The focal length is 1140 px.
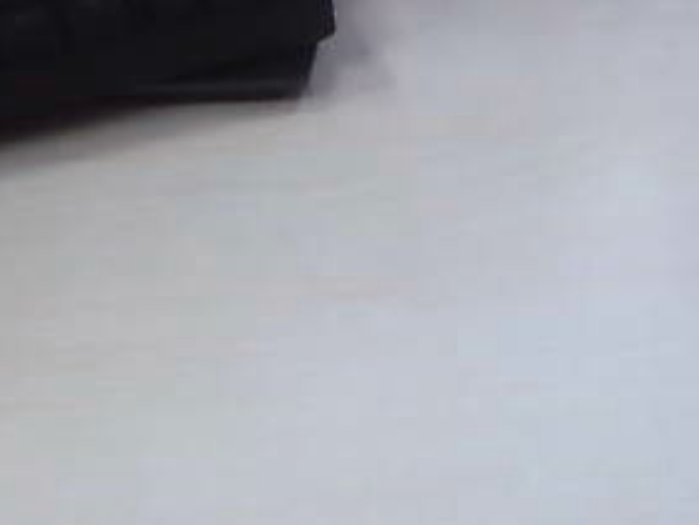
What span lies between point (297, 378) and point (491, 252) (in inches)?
2.99

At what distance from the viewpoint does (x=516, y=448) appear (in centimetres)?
27.8

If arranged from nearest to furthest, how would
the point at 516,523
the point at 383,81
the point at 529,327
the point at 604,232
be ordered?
the point at 516,523, the point at 529,327, the point at 604,232, the point at 383,81

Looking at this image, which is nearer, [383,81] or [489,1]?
[383,81]

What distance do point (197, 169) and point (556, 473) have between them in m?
0.172

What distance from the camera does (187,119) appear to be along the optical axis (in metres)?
0.410

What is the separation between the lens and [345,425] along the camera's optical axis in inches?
11.25

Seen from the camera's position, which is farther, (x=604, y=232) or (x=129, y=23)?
(x=129, y=23)

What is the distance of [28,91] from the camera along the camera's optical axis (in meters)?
0.383

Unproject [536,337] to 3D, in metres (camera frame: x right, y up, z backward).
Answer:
(0.050, -0.020, -0.308)

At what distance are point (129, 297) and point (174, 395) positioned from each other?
0.045 meters

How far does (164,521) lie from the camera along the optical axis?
26.5cm

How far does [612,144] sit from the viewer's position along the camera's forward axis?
1.253ft

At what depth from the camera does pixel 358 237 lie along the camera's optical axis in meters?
0.349

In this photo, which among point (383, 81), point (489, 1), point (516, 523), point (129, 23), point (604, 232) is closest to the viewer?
point (516, 523)

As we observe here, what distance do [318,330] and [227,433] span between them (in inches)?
1.74

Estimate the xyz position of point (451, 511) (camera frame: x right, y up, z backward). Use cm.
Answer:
(2.4, -5.8, -26.3)

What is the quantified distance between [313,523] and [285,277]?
93 mm

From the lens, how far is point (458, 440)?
0.280m

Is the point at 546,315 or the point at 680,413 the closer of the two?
the point at 680,413

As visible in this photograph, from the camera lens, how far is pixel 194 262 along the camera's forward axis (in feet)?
1.124

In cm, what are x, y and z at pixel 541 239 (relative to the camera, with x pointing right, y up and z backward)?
(5.7, 0.7, -34.3)

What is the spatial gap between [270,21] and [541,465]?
20.0 centimetres
